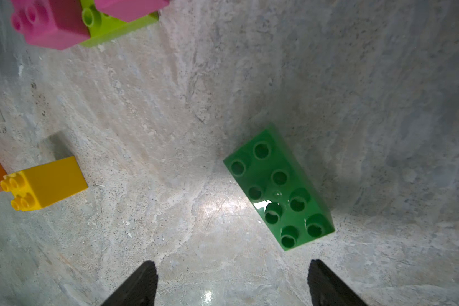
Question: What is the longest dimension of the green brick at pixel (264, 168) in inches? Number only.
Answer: 2.4

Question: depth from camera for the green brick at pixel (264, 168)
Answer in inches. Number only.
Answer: 4.0

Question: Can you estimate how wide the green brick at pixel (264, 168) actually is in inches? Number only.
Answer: 1.3

